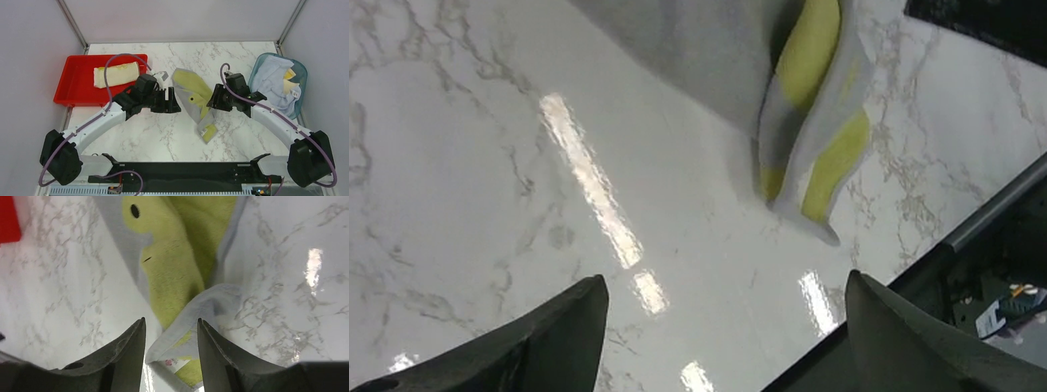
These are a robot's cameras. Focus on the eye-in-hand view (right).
What's the fingertip-to-target distance if the target is the towel at pixel <722, 20>? In centimetres, please.
Answer: 16.4 cm
